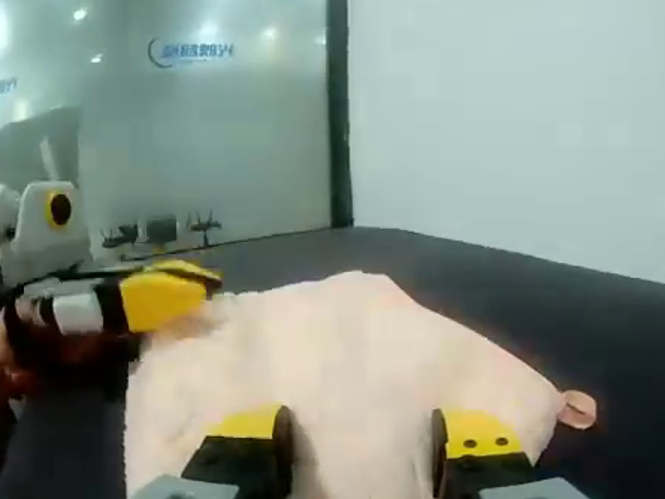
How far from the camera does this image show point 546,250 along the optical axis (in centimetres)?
44.9

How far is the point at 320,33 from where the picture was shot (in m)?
0.840

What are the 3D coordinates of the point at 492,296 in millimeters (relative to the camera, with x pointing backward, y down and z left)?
(-301, 49, -168)

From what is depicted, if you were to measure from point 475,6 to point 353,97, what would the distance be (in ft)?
1.510

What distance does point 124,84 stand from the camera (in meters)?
0.634

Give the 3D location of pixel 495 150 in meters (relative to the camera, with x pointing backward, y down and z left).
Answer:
(-0.502, -0.187, -0.292)

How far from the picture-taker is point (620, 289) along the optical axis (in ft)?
0.889

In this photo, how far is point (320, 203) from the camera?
97.1 centimetres

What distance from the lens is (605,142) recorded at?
1.036 ft

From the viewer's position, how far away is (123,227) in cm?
72.3

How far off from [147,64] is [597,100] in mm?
1006

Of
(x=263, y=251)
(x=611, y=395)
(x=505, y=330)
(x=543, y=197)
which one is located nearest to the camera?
(x=611, y=395)

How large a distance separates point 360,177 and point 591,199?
0.622 meters

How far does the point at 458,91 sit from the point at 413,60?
0.160m

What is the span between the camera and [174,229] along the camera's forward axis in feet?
2.596

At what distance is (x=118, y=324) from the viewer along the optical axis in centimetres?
14.8

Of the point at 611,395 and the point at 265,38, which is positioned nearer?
the point at 611,395

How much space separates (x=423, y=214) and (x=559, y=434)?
0.629 m

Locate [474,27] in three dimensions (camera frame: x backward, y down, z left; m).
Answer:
(-0.460, -0.443, -0.260)

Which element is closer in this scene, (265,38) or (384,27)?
(384,27)

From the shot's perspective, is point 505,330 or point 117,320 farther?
point 505,330

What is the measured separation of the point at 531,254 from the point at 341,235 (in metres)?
0.423

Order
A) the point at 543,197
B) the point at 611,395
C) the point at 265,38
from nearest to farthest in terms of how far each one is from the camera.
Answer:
the point at 611,395 → the point at 543,197 → the point at 265,38
